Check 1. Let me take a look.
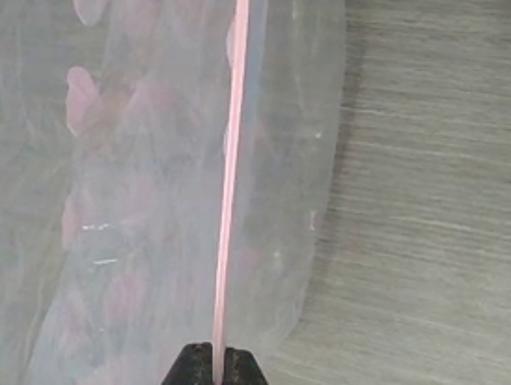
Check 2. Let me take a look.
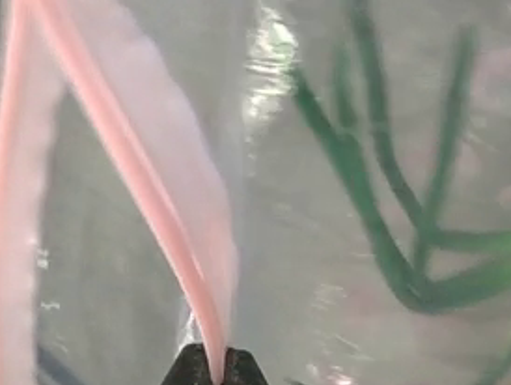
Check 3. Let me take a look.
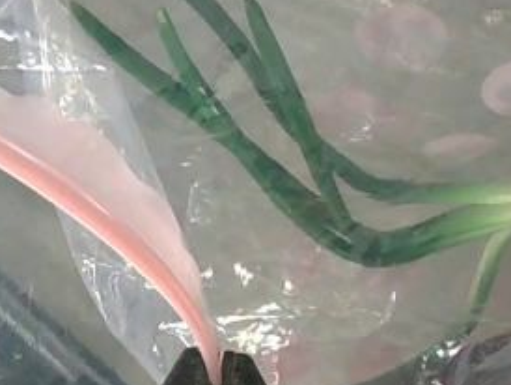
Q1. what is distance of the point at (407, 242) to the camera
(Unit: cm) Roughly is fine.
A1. 35 cm.

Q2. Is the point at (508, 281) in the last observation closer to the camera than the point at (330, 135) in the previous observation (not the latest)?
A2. Yes.

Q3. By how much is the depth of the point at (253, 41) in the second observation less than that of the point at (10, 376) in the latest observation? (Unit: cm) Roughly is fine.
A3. 20 cm.

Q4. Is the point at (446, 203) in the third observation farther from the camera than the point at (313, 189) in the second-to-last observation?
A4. No.

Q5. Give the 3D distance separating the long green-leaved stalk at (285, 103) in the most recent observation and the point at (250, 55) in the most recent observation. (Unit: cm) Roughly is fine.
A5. 3 cm.

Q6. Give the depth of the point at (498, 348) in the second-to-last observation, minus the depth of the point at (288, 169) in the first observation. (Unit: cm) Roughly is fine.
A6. -5 cm.

